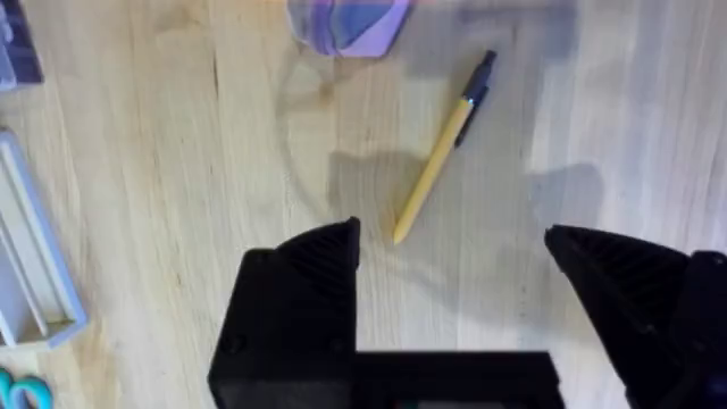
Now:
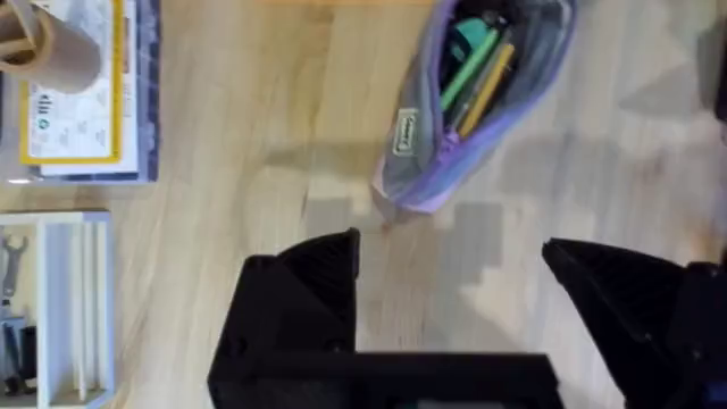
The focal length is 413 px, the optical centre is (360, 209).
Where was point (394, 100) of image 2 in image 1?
out of view
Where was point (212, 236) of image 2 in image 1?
[124, 139]
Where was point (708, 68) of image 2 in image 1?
out of view
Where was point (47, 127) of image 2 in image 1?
out of view
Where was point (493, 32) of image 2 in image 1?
out of view
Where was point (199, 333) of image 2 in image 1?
[145, 252]
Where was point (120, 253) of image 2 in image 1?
[40, 176]
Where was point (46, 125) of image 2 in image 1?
out of view
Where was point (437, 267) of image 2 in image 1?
[404, 131]
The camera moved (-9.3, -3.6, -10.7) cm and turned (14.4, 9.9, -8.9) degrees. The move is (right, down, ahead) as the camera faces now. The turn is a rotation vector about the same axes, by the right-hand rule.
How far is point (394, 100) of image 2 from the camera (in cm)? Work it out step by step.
In image 1: out of view, so can't triangulate
Depth by eye ~ 40.5 cm
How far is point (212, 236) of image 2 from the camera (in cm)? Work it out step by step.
In image 1: (124, 139)
Lens distortion: small
With the camera's turn undone = (124, 139) rotated by (-14.4, -9.9, 8.9) degrees = (33, 196)
Shift in x = 33 - 212 = -179 px
Pixels from centre = 33 - 360 = -327 px
Depth = (focal length * move right - pixels from centre * move ahead) / shift = (413 * (-9.3) - (-327) * (-10.7)) / (-179) = (-3840.9 - 3498.9) / (-179) = -7339.8 / (-179) = 41.0 cm
